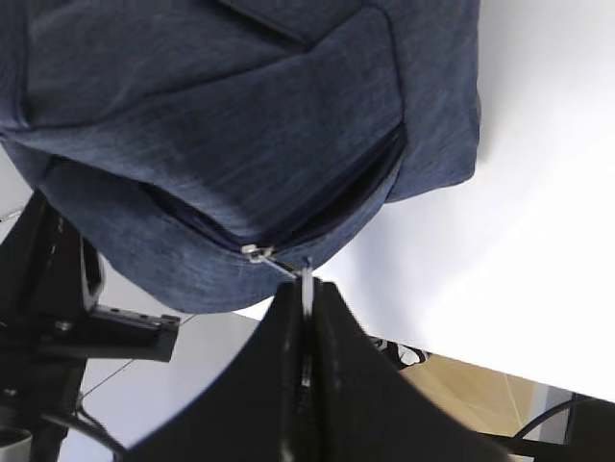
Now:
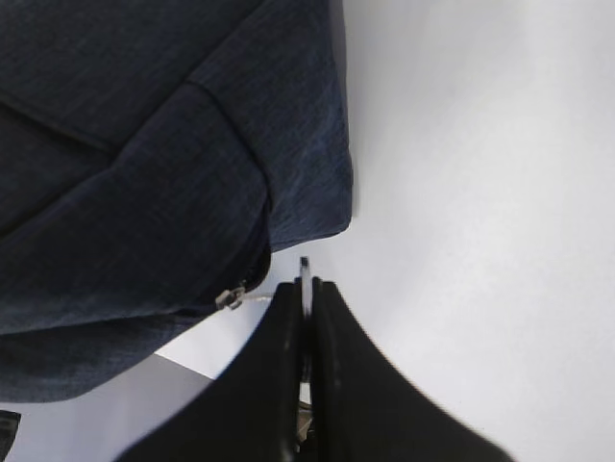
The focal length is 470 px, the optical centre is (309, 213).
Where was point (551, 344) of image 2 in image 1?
out of view
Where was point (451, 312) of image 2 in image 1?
[575, 232]
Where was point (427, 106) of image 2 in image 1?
[552, 13]
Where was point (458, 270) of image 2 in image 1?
[585, 184]
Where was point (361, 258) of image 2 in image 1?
[477, 188]
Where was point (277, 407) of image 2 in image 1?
on the gripper
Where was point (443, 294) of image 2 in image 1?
[567, 213]
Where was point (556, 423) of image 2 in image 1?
out of view
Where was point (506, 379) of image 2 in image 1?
out of view
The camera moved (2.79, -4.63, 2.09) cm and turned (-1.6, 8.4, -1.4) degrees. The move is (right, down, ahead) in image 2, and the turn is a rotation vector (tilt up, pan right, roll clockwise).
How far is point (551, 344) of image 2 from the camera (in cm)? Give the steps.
Same point in image 1: out of view, so can't triangulate
Depth by eye ~ 22.0 cm
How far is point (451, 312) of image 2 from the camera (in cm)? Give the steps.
Same point in image 1: (575, 232)
Lens distortion: small
Without the rotation = (575, 232) rotated by (1.6, -8.4, 1.4) degrees = (490, 223)
Disparity in y = 223 - 312 = -89 px
Pixels from centre = 223 - 213 = 10 px
Depth = (focal length * move down - pixels from centre * move ahead) / disparity = (470 * (-4.63) - 10 * 2.09) / (-89) = (-2176.1 - 20.9) / (-89) = -2197 / (-89) = 24.7 cm
